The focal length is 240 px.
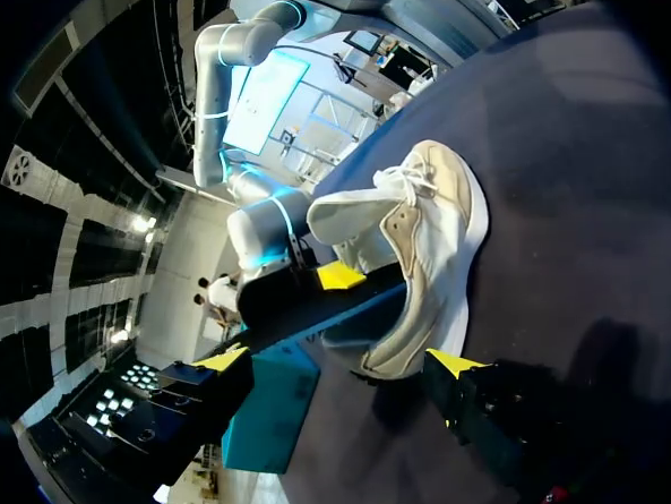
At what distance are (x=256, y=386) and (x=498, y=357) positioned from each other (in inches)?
14.94

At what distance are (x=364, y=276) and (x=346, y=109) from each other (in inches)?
145.92

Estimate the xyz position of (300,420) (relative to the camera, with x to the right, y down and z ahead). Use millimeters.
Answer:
(-71, 333, 385)

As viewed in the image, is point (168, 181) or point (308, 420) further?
point (168, 181)

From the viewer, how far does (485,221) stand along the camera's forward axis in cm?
20.3

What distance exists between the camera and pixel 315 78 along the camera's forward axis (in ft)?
9.786

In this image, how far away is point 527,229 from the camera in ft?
0.533

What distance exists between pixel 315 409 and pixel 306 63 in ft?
8.108

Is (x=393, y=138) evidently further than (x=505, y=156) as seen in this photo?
Yes

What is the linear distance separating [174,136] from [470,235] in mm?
7206

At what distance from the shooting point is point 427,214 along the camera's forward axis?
0.198 metres

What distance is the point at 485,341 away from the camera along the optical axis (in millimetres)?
166

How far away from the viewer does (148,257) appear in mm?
5424

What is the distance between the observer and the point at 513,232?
0.177 meters

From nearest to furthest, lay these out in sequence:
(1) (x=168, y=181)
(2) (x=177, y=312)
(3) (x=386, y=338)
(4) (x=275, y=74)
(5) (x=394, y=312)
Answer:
(3) (x=386, y=338) → (5) (x=394, y=312) → (4) (x=275, y=74) → (1) (x=168, y=181) → (2) (x=177, y=312)

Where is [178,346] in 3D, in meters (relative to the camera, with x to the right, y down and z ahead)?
(-4.843, 2.810, 5.765)

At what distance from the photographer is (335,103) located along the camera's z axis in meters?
3.124

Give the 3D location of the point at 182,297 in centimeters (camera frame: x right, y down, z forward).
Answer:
(-446.1, 126.7, 586.9)

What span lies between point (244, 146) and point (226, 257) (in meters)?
5.145

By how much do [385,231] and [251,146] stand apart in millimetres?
2019

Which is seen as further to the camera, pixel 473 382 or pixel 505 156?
pixel 505 156

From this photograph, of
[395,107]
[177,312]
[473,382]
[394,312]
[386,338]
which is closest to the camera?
[473,382]

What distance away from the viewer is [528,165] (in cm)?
17.2
